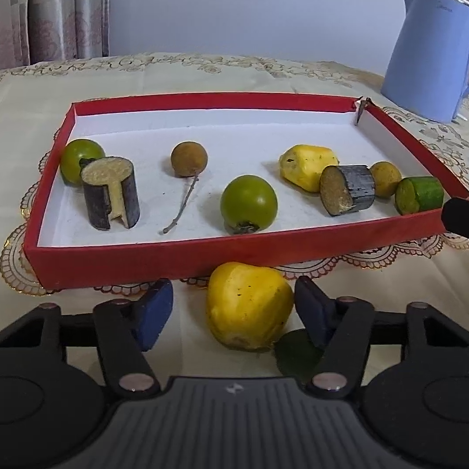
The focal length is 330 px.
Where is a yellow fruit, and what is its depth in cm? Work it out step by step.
Position in the image: (250, 302)
Endpoints: (206, 300), (289, 314)
Size in pixels = √((289 − 206)² + (314 − 300)²) = 84 px
True size ≈ 3.9 cm
Distance from the camera = focal length × true size ÷ size in pixels = 330 × 3.9 ÷ 84 = 15.3 cm
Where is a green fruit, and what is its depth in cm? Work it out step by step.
Position in the image: (250, 202)
Endpoints: (220, 204), (277, 204)
Size in pixels = 277 − 220 = 57 px
True size ≈ 3.4 cm
Distance from the camera = focal length × true size ÷ size in pixels = 330 × 3.4 ÷ 57 = 19.7 cm
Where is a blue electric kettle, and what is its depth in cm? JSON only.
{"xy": [428, 73], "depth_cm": 44.7}
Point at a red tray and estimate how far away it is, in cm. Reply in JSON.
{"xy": [69, 254], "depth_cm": 14.0}
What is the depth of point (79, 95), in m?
0.37
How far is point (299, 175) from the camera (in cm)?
24.2
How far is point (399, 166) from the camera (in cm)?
30.1
